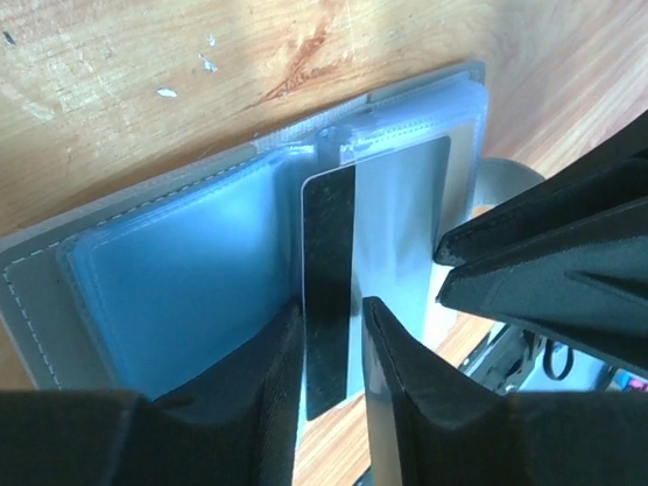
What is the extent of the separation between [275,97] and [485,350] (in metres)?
0.247

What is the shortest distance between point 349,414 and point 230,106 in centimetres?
14.8

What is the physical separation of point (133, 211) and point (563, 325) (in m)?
0.127

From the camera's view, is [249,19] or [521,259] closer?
[249,19]

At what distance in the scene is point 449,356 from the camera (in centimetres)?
27.4

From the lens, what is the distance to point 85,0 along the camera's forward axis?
0.085 metres

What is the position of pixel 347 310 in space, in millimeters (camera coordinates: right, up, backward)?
(7, -20, -153)

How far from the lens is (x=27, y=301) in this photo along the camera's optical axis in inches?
3.80

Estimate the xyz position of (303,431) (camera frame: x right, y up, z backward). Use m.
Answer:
(-0.008, -0.072, -0.193)

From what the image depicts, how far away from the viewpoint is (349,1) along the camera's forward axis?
126mm

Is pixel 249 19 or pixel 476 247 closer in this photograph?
pixel 249 19

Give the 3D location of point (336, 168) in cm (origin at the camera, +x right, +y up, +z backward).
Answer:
(0.3, 1.9, -12.5)

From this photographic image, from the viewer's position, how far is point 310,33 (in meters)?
0.121

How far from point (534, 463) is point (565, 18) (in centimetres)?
23.7

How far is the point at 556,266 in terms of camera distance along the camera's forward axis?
13.7 centimetres

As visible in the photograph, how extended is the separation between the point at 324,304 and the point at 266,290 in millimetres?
20

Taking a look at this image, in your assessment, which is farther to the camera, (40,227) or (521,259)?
(521,259)

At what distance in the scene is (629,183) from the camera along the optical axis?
0.147 meters

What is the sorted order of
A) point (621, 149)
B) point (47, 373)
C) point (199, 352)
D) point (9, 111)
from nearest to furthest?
point (9, 111)
point (47, 373)
point (199, 352)
point (621, 149)

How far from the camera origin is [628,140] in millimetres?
146

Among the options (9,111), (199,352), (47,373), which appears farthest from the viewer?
(199,352)

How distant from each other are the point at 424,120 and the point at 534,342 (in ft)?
0.906

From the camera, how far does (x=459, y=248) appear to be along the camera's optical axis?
0.544 feet
